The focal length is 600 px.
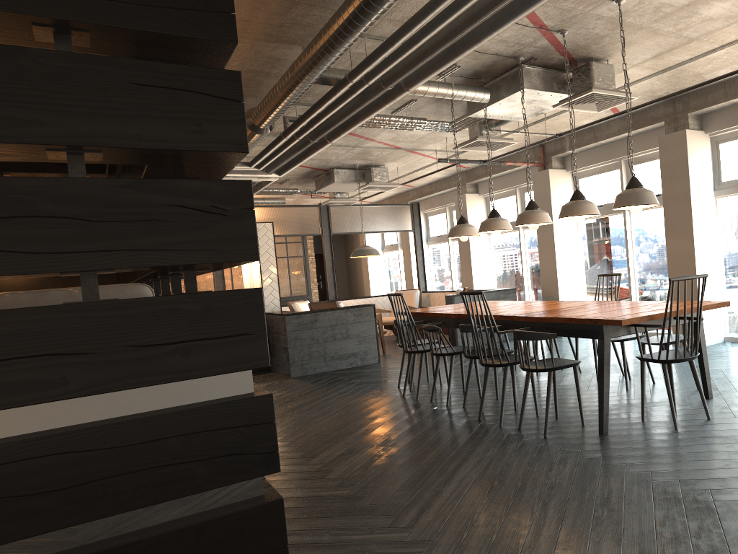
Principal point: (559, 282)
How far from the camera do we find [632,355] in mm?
7218

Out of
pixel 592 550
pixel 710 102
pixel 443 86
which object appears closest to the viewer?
pixel 592 550

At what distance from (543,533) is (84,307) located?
1.93m

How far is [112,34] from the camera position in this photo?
1975 millimetres

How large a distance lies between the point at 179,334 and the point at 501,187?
374 inches

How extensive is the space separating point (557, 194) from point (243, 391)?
7.73 meters

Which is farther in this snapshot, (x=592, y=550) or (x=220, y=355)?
(x=592, y=550)

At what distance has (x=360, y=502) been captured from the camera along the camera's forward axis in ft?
10.6

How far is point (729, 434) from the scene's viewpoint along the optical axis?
3855mm

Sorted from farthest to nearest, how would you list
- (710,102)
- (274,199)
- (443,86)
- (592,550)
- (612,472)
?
(274,199), (710,102), (443,86), (612,472), (592,550)

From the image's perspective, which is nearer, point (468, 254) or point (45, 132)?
point (45, 132)

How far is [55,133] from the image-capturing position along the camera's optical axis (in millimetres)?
1821

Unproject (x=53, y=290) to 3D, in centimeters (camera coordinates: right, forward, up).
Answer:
(-178, 211, -3)

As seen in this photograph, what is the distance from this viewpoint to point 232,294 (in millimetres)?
2104

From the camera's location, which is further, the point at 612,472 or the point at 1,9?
the point at 612,472

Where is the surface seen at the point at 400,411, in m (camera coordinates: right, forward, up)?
(-1.40, 5.29, -1.13)

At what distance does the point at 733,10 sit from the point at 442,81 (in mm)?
2854

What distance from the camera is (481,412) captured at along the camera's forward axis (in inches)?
187

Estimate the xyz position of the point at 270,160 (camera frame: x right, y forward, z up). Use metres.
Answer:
(-3.53, 7.32, 1.49)

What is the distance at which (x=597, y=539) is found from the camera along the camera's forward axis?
257cm

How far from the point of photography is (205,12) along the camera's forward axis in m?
2.07

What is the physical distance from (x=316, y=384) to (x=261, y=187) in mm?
3837

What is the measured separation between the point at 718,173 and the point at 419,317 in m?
4.11
